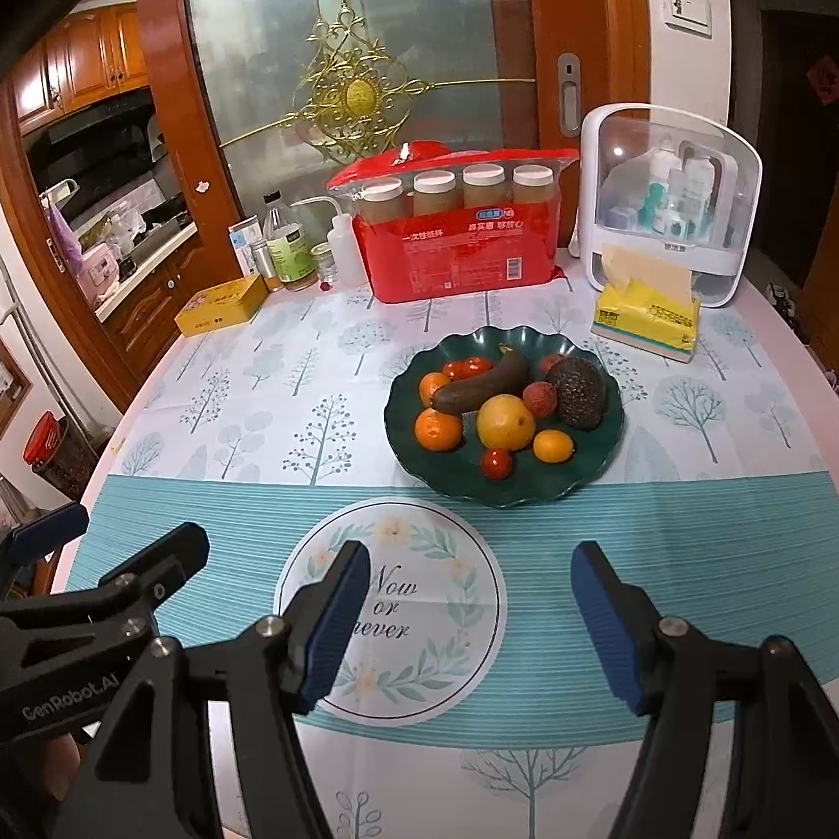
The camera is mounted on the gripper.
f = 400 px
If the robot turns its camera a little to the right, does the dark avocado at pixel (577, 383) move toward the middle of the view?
yes
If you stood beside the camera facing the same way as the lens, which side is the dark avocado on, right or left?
right
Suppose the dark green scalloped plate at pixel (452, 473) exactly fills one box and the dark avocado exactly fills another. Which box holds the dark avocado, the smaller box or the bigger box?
the smaller box
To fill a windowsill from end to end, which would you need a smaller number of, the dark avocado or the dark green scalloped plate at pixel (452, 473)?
the dark green scalloped plate
